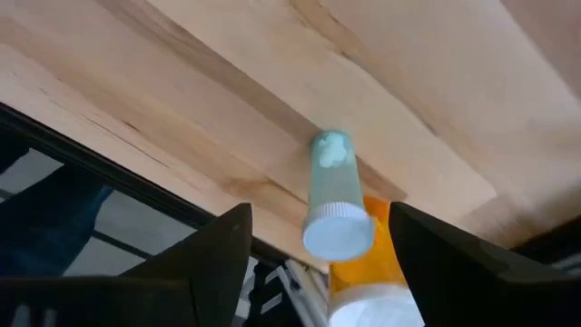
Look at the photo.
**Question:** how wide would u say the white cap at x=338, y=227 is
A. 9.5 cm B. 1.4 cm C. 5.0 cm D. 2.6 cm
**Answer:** D

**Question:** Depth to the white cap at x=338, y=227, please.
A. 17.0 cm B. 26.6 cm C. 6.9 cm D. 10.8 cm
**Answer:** D

